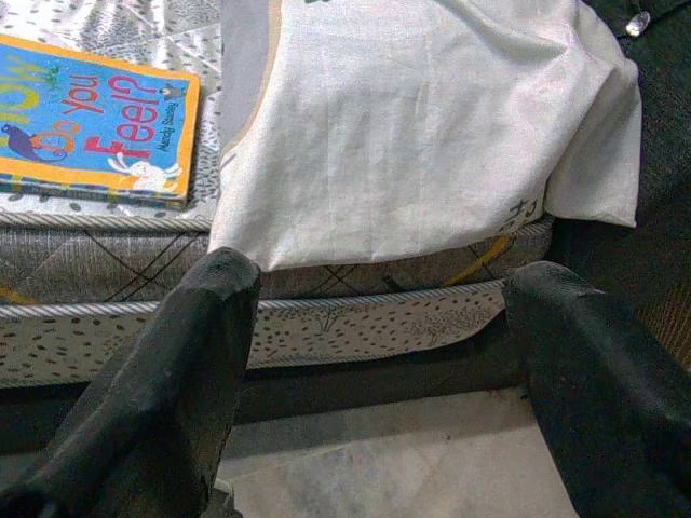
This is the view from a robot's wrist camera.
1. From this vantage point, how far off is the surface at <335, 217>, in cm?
31.6 centimetres
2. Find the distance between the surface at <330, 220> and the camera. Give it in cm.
31.5 centimetres
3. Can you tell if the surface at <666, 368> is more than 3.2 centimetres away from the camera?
Yes
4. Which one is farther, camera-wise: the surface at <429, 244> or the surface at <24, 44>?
The surface at <24, 44>
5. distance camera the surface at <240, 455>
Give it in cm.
63.7 centimetres
